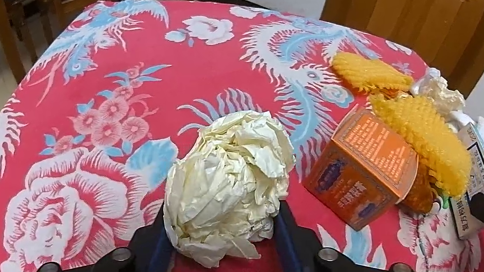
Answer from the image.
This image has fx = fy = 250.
### I want a half-size crop that excludes the part of the red floral cloth at pixel (74, 160). Which half do I discard, right or left? Return JSON.
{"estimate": "left"}

### If I push the red floral cloth at pixel (74, 160) from its left side, will it move away from the centre or toward the centre of the photo? Return JSON.
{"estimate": "toward the centre"}

